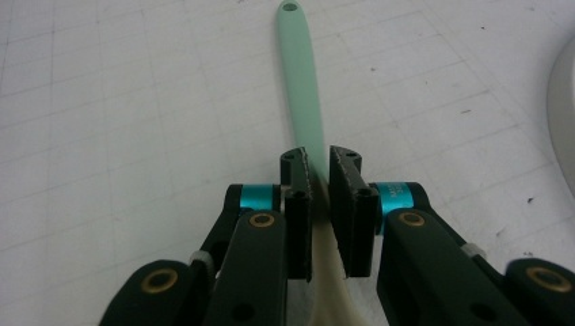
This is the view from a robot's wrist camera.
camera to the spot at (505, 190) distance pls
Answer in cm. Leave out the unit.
10.7
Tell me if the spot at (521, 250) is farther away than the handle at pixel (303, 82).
nope
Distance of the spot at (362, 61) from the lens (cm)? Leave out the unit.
14.0
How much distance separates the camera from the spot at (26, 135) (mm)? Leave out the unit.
126
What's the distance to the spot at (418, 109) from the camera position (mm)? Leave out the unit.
125
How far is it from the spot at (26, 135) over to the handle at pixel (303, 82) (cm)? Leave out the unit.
12.2
